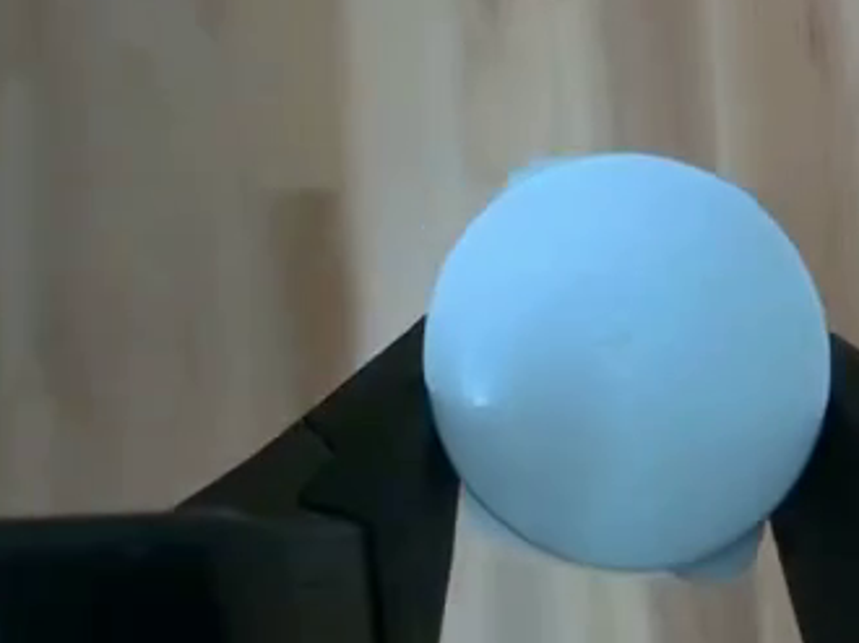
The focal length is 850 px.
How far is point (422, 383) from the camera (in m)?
0.084
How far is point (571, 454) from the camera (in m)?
0.078
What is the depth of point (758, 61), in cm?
28.7
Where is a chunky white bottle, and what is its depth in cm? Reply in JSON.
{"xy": [631, 352], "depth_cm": 8.0}
